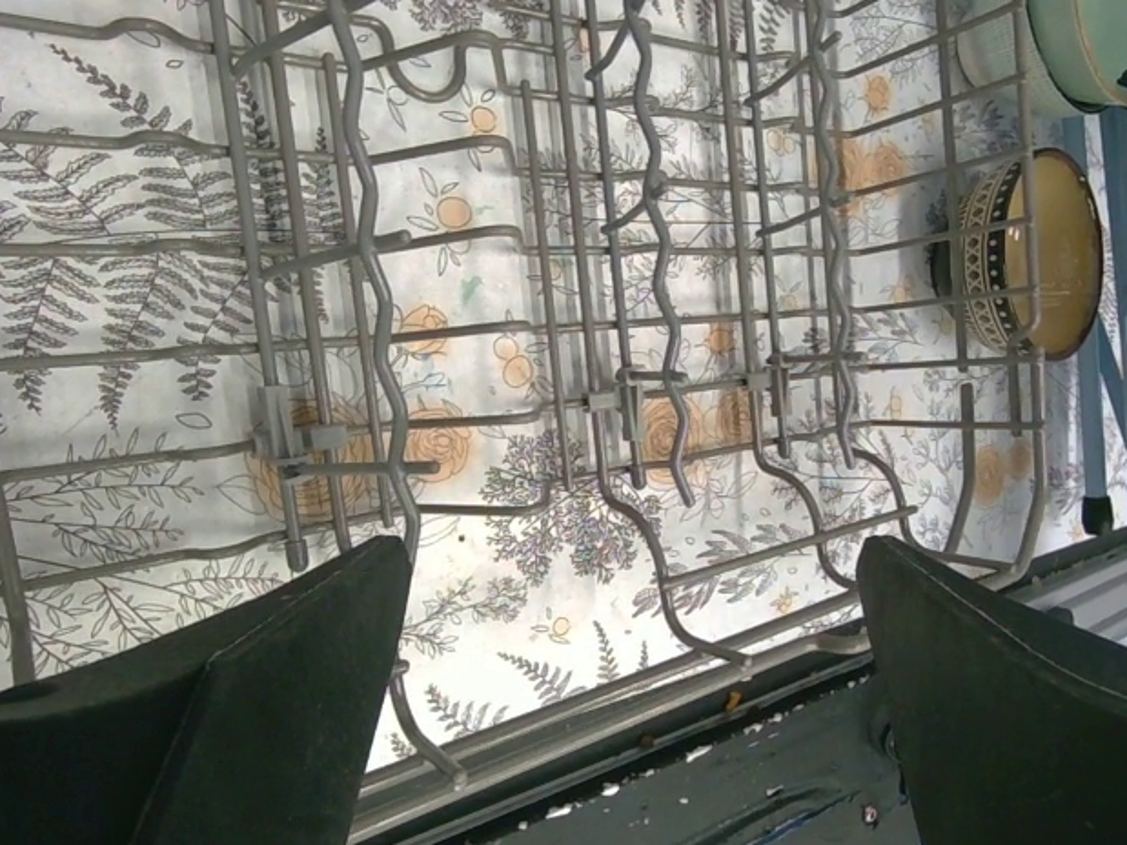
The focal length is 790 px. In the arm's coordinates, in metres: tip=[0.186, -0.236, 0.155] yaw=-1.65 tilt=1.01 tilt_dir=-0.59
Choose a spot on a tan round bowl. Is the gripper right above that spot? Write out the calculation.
Tan round bowl: at (1071, 241)
Where the gripper would land: (379, 484)
Offset right in the image ≈ 0.370 m
Offset up in the image ≈ 0.122 m
Image right, in the arm's axes = (cos(yaw), sin(yaw)) = (cos(-1.65), sin(-1.65)) = (-0.079, -0.997)
Image up, in the arm's axes = (-sin(yaw), cos(yaw)) = (0.997, -0.079)
Move = offset right × image right + offset up × image up = 0.370 × (-0.079, -0.997) + 0.122 × (0.997, -0.079) = (0.092, -0.379) m
Goal = tip + move = (0.186, -0.236) + (0.092, -0.379) = (0.278, -0.615) m
Distance to move = √(0.092² + (-0.379)²) = 0.390 m
Lined up (within 0.02 m)? 0.390 ≥ 0.02, so no
